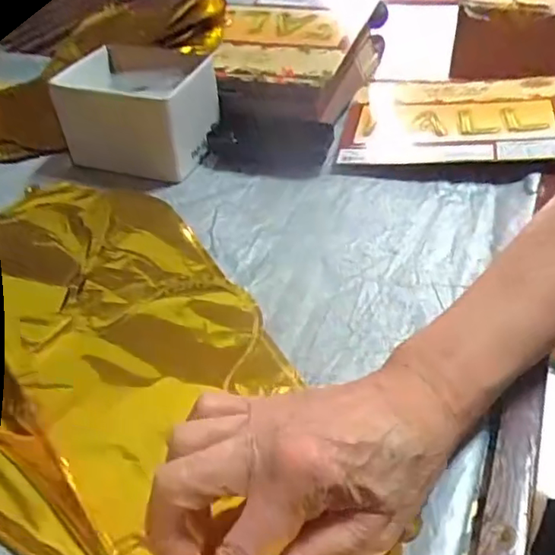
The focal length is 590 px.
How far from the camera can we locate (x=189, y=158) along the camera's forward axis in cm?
52.4

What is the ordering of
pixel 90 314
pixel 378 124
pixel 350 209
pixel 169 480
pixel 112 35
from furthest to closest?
pixel 112 35 > pixel 378 124 > pixel 350 209 > pixel 90 314 > pixel 169 480

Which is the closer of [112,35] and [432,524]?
[432,524]

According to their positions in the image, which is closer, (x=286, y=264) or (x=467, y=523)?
(x=467, y=523)

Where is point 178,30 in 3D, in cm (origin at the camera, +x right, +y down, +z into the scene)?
(-9.9, -24.8, 59.5)

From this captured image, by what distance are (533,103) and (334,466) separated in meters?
0.440

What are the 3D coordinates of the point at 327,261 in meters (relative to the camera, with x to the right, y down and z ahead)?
(0.036, -0.011, 0.429)

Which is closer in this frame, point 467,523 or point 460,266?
point 467,523

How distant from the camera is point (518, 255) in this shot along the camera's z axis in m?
0.323

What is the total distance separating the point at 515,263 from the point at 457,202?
0.159 meters

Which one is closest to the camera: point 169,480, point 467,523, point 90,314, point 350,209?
point 169,480

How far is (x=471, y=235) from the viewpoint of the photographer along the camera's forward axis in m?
0.436

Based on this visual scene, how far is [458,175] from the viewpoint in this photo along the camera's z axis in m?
0.488

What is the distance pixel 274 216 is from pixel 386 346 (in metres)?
0.156

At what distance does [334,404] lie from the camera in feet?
0.893

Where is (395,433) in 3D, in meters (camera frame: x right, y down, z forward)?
(0.052, 0.069, 0.261)

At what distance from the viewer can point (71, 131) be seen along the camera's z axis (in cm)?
52.6

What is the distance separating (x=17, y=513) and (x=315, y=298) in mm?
215

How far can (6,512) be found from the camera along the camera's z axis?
0.299 meters

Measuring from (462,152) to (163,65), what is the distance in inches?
11.06

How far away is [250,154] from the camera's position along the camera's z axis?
1.777 feet

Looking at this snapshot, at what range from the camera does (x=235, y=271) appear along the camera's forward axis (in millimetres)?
429

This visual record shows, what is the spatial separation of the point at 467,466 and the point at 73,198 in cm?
35.7
